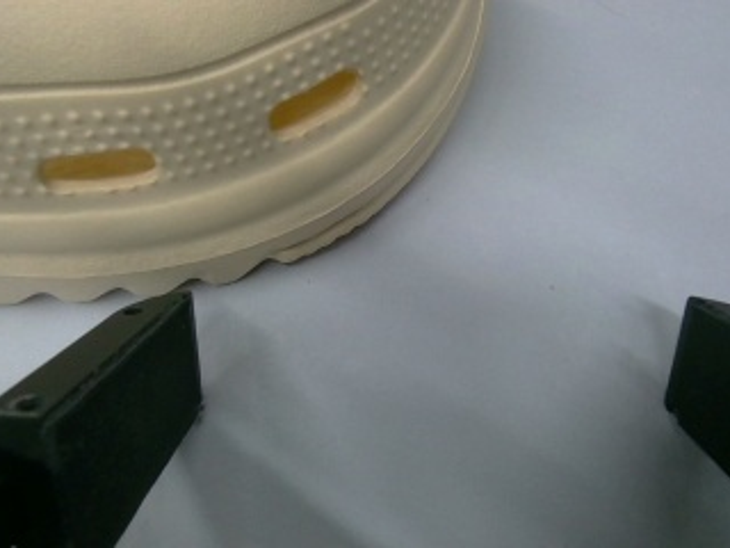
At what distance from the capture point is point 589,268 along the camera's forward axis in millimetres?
115

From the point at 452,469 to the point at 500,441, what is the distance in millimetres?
11

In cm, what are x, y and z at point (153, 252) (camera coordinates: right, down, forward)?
(-3.9, -0.4, 9.4)

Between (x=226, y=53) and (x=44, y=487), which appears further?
(x=226, y=53)

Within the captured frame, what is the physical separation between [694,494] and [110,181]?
0.122 metres

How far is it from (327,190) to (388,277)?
0.027 meters

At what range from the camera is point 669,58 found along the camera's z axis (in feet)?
0.469

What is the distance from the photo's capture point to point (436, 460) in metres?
0.098

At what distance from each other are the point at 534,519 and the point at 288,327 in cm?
6.3

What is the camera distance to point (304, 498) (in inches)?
3.77

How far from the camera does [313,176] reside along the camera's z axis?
9.5cm

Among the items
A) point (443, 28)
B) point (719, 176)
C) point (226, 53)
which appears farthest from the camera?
point (719, 176)

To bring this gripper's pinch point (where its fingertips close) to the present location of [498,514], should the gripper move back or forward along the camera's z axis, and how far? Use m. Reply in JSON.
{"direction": "back", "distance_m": 0.019}

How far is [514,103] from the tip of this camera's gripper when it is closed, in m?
0.066

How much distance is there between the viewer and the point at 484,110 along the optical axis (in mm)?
136

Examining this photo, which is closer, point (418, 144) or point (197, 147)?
point (197, 147)

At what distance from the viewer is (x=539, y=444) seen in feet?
0.322

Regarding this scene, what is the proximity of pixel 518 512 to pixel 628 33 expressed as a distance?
0.462ft

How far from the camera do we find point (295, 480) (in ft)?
0.319

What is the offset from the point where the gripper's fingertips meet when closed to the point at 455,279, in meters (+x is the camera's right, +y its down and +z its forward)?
(0.008, -0.005, 0.002)

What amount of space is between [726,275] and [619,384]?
40 mm

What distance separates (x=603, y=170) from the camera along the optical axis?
0.126m

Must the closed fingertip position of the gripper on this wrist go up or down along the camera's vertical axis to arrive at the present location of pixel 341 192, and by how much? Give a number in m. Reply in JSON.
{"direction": "up", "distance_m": 0.023}

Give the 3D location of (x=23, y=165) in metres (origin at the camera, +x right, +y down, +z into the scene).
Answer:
(-0.053, -0.017, 0.078)

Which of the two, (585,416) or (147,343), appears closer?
(147,343)

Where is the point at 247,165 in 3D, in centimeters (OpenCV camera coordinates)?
(-2.1, -1.9, 8.9)

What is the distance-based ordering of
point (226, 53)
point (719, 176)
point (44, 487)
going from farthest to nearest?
point (719, 176) → point (226, 53) → point (44, 487)
